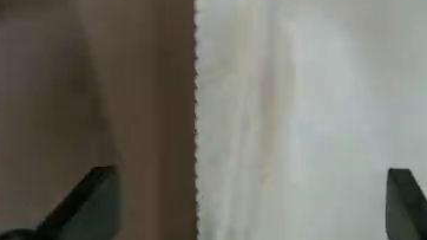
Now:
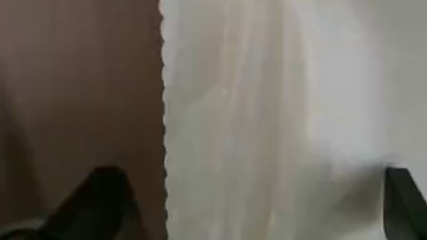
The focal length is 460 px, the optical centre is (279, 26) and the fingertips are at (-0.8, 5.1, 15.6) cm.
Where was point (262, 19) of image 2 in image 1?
[263, 37]
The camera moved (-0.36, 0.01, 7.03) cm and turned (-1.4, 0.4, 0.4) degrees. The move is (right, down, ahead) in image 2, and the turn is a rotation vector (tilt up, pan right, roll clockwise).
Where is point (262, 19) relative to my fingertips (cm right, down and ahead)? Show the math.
In image 1: (263, 37)
Lens distortion: small
With the camera's turn undone = (263, 37) rotated by (1.4, -0.4, -0.4) degrees = (260, 26)
Shift in y = 26 - 19 = 7 px, too small to triangulate
Depth ≈ 13.9 cm
Right of the camera = (x - centre x) × depth / focal length = (262 - 279) × 13.9 / 460 = -0.5 cm
Down from the camera = (y - centre y) × depth / focal length = (19 - 26) × 13.9 / 460 = -0.2 cm
Offset = (right, down, depth) - fingertips = (-0.5, -0.2, 13.9) - (-0.8, 5.1, 15.6) = (0.3, -5.3, -1.7) cm
Between the fingers? no
